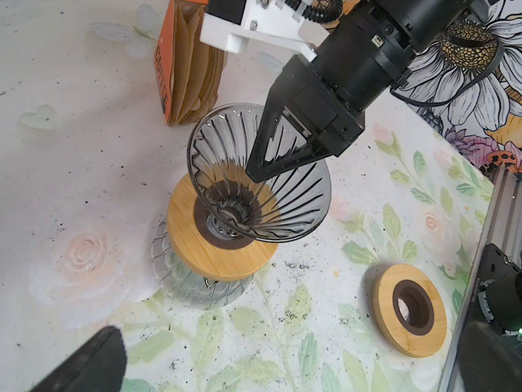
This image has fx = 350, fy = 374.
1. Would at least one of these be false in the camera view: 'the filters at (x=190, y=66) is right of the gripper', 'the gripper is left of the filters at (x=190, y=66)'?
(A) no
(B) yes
(B) yes
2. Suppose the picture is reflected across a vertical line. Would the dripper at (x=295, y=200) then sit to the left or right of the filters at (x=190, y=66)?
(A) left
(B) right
(A) left
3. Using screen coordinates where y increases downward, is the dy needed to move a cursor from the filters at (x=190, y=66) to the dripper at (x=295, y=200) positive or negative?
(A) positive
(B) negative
(A) positive
